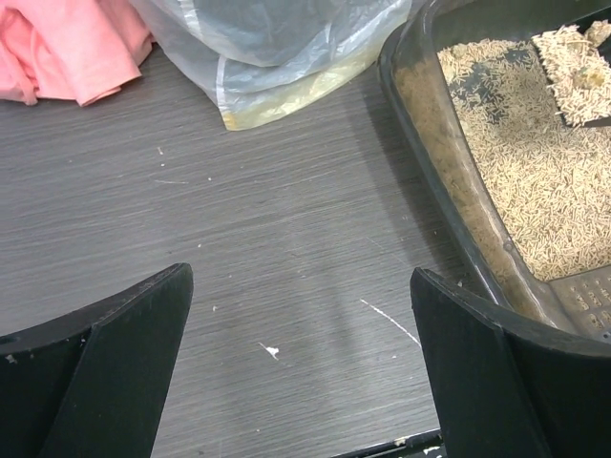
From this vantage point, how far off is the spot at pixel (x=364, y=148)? roughly 399mm
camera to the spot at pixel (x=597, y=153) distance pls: roughly 375mm
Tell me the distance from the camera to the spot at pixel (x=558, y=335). roughly 82mm
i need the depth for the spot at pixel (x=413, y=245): roughly 370mm
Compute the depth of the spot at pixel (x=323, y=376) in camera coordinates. roughly 340mm
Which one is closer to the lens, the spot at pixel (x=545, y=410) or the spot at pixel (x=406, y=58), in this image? the spot at pixel (x=545, y=410)
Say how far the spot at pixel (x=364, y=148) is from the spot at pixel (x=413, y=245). roughly 116mm
